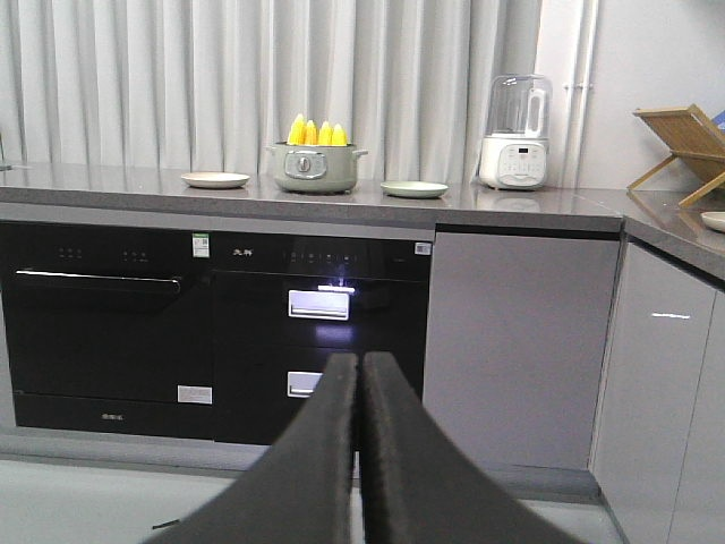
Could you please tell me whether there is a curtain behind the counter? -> Yes, there is.
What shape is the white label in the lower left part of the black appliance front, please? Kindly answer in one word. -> Rectangular
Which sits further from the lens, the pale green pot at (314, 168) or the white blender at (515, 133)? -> white blender
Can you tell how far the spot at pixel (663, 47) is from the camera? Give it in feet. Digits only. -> 6.1
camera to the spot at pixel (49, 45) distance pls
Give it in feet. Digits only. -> 6.8
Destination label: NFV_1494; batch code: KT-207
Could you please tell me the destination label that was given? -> It is NFV_1494.
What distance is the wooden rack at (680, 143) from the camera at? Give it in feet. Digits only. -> 5.9
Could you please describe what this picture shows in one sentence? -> A kitchen-like counter with dark built-in appliances and grey panels below holds a green pot with yellow items in it, shallow dishes, a white blender-like appliance and a wooden rack, with a dark gripper in the foreground.
